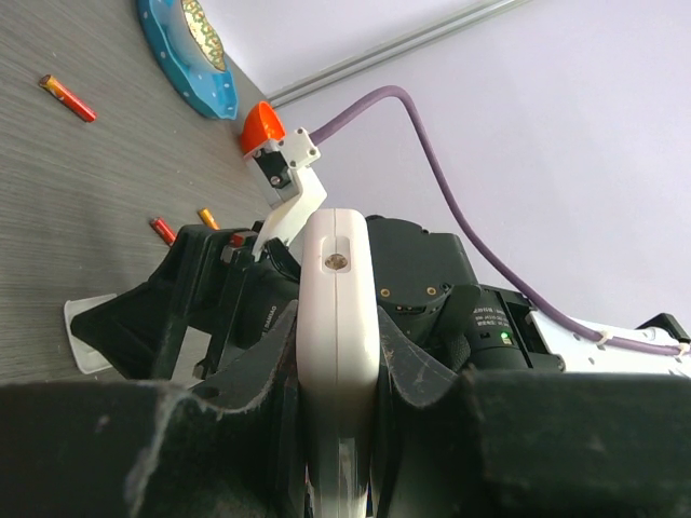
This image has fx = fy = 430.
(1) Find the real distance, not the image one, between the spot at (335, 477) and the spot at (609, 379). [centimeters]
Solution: Roughly 8.3 centimeters.
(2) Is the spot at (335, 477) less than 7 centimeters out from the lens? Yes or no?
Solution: no
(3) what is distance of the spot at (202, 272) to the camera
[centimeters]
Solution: 23.1 centimeters, roughly.
